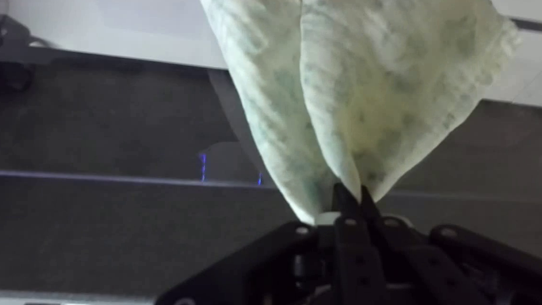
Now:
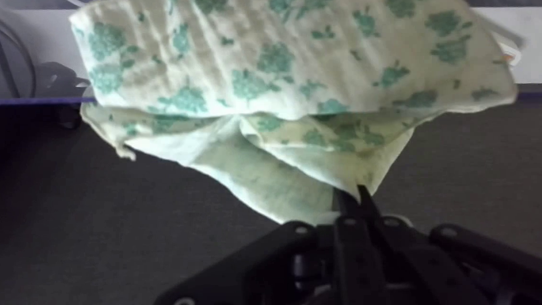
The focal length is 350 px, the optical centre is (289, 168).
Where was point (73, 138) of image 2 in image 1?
[23, 102]
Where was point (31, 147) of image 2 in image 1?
out of view
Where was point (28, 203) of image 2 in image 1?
out of view
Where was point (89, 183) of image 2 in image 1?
[38, 153]
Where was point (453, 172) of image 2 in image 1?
[417, 178]
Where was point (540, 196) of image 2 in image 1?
[493, 209]
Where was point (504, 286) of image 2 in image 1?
on the gripper
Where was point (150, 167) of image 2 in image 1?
[109, 143]
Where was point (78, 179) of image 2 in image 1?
[26, 148]
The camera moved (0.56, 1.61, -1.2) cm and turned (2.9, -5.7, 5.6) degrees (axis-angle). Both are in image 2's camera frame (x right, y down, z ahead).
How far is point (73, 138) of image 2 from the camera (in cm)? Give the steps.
In image 1: (23, 102)
Lens distortion: small
With the camera's turn undone = (23, 102) rotated by (-2.9, 5.7, -5.6) degrees = (72, 147)
Disparity in y = 147 - 138 = 9 px, too small to triangulate
Depth: about 63.6 cm
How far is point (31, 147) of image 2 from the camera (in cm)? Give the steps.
In image 1: out of view, so can't triangulate
Depth: about 62.3 cm
